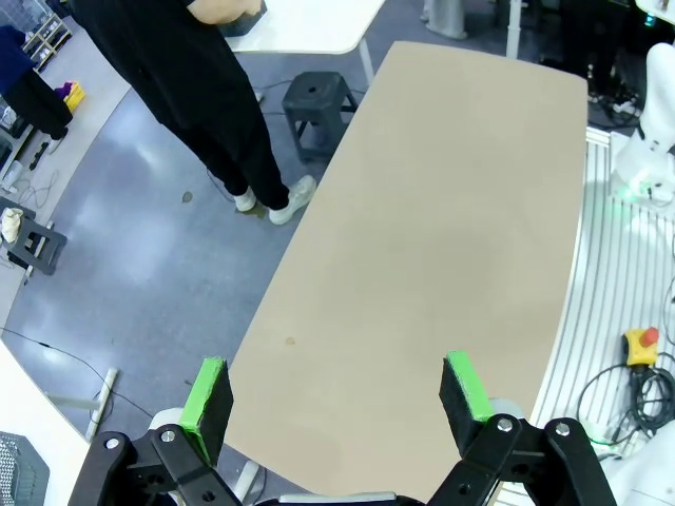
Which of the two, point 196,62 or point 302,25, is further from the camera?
point 302,25

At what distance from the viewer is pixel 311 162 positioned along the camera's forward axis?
209.0 centimetres

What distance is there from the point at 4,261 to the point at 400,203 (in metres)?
3.816

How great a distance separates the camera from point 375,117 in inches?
37.43

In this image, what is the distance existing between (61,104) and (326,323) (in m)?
4.176

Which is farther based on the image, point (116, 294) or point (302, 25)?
point (116, 294)

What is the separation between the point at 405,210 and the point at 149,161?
7.693 feet

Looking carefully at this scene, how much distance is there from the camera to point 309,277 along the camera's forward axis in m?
0.820

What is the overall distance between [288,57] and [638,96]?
98.29 inches

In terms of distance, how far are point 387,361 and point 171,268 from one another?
1.725m

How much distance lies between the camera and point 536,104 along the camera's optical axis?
2.770 ft

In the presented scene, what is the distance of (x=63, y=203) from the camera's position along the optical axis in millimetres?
2693

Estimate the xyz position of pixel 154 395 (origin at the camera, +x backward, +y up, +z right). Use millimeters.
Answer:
(-1795, -717, -954)

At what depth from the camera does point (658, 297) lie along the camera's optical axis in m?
0.711

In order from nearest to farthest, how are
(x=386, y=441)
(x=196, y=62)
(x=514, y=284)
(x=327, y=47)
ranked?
(x=386, y=441), (x=514, y=284), (x=196, y=62), (x=327, y=47)

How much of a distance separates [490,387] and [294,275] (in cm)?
46.6

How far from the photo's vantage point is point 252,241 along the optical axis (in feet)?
6.541

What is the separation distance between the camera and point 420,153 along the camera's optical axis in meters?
0.871

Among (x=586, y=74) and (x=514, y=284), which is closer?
(x=514, y=284)

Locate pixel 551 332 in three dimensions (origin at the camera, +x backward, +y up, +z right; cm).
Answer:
(-64.6, -13.8, 41.6)

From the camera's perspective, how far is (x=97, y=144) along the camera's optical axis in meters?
2.867

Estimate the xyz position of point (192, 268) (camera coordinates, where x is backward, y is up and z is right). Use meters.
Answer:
(-2.037, -0.042, -0.790)

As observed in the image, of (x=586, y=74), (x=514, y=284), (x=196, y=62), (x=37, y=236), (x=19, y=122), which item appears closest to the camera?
(x=514, y=284)
